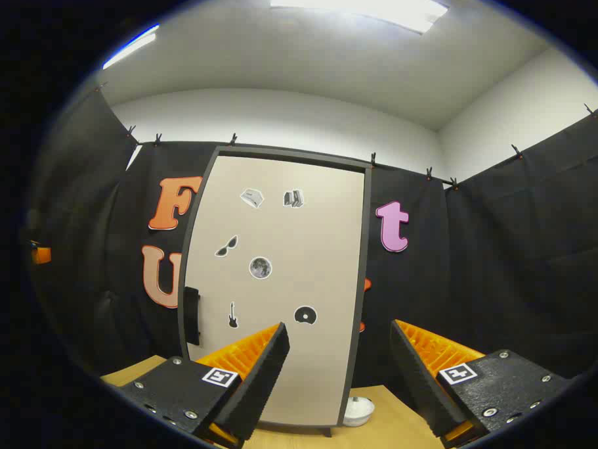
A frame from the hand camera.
Which is the more distant of the cabinet near [275, 283] and the surface at [186, 191]?
Answer:
surface at [186, 191]
Need the camera-distance difference: the surface at [179, 187] minus the surface at [337, 288]. (in centimetres) Digits only.
Answer:
59.6
Quick one: the surface at [425, 94] or the surface at [251, 241], which is farther out from the camera?
Answer:
surface at [425, 94]
